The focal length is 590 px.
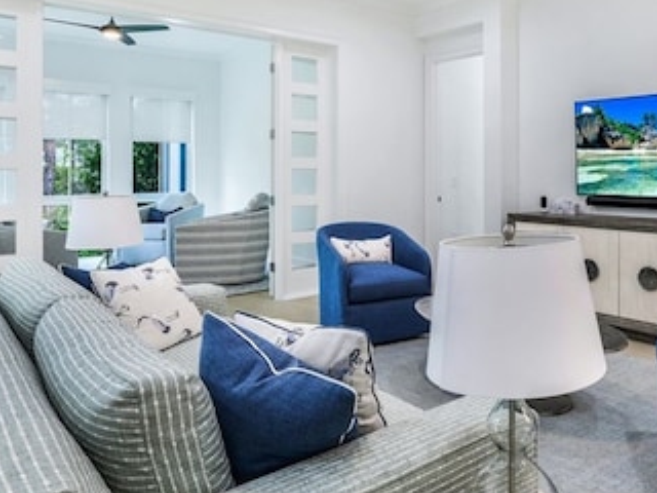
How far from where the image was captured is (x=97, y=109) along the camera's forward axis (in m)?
8.33

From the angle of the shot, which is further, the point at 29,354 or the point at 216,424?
the point at 29,354

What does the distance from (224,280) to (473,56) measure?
10.5 ft

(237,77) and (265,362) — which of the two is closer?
(265,362)

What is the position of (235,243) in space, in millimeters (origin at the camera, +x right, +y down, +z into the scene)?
(-821, -59, 5906)

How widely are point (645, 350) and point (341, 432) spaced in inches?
116

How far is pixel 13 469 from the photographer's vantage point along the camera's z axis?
102 centimetres

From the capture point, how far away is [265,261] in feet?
20.0

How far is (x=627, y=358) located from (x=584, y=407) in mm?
832

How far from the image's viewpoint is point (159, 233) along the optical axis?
7211 millimetres

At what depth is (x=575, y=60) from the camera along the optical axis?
4.32m

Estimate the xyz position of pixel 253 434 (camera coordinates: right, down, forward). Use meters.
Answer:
(-0.14, 0.38, 1.33)

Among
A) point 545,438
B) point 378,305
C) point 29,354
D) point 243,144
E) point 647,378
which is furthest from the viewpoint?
point 243,144

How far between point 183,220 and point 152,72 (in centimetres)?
309

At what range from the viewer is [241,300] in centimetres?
558

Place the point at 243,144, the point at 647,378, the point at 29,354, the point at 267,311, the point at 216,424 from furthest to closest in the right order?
the point at 243,144 → the point at 267,311 → the point at 647,378 → the point at 29,354 → the point at 216,424

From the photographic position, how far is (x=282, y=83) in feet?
17.4

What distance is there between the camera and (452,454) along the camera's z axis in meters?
1.36

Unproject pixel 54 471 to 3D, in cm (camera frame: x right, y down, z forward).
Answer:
(-38, 32, 102)

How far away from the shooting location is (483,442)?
141 centimetres

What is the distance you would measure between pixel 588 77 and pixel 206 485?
4.13 meters

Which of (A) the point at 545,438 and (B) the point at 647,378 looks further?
(B) the point at 647,378

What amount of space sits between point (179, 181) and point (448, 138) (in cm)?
464
